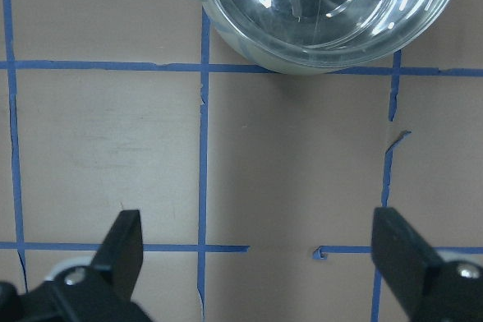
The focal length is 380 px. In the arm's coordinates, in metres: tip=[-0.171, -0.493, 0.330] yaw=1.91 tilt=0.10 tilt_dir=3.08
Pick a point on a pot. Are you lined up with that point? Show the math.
Pot: pixel (271, 53)
Spot straight below the gripper: (233, 126)
Gap right in the picture: about 0.032 m
Gap up in the picture: about 0.081 m
Picture right, in the arm's axes = (cos(yaw), sin(yaw)) = (cos(1.91), sin(1.91)) = (-0.333, 0.943)
Picture up, in the arm's axes = (-sin(yaw), cos(yaw)) = (-0.943, -0.333)
Move = gap right * picture right + gap up * picture up = 0.032 * (-0.333, 0.943) + 0.081 * (-0.943, -0.333) = (-0.087, 0.003) m
New position = tip + move = (-0.171, -0.493) + (-0.087, 0.003) = (-0.258, -0.490) m
Length of the move = sqrt((-0.087)^2 + 0.003^2) = 0.087 m
Lined up (within 0.02 m)? 0.087 >= 0.02, so no
